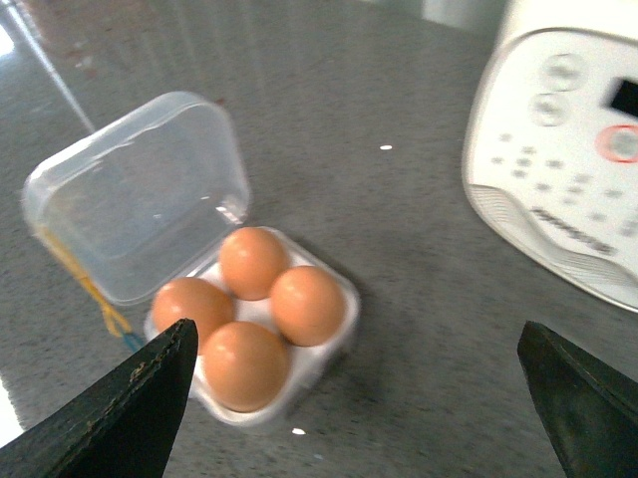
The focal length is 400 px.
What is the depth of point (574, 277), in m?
0.23
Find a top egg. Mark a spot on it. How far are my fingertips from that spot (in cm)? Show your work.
Where the fingertips would meet: pixel (350, 332), depth ≈ 10.0 cm
Top egg: pixel (253, 258), depth ≈ 23.1 cm
Ahead = object depth - fingertip depth = 23.1 - 10.0 = 13.1 cm
Right of the fingertips ≈ -4.6 cm
Down from the fingertips ≈ -1.4 cm
Total distance = √(ahead² + right² + down²) = √(13.1² + (-4.6)² + (-1.4)²) = 14.0 cm
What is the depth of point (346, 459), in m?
0.21
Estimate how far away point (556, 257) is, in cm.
23.1
